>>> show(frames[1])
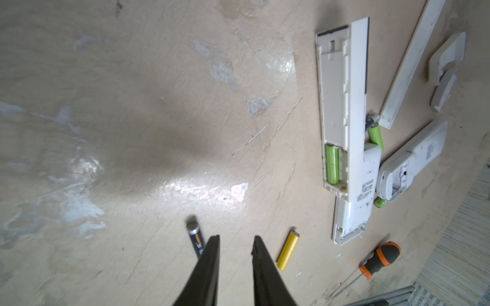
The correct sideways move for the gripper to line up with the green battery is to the right.
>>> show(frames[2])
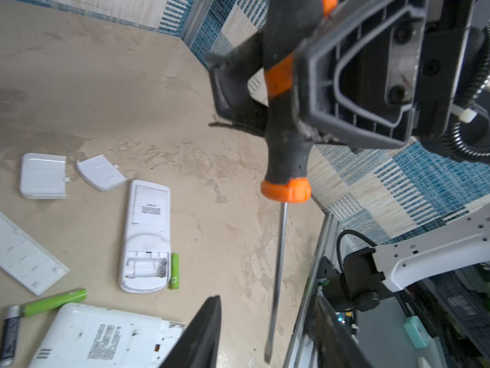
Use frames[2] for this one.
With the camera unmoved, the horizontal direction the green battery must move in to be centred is right.
